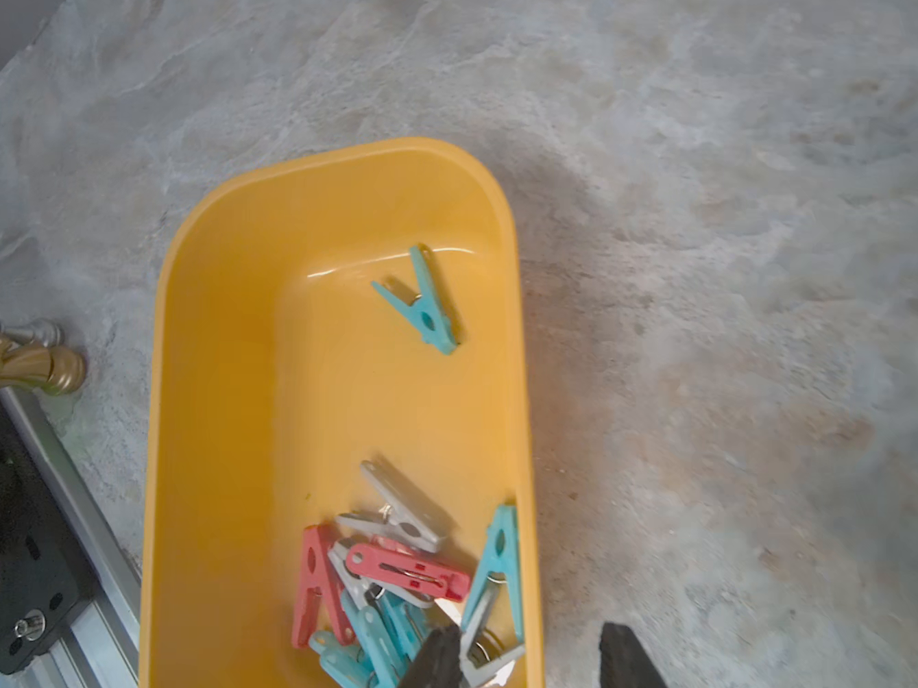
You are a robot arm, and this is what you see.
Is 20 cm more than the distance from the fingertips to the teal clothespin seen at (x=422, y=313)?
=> yes
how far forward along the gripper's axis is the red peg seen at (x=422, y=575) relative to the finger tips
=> 3.5 in forward.
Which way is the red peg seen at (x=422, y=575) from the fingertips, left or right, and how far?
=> It's 2.0 in to the left.
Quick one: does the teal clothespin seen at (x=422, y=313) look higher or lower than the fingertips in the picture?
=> The teal clothespin seen at (x=422, y=313) is higher in the picture.
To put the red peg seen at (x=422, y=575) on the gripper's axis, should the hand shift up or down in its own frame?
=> Move down.
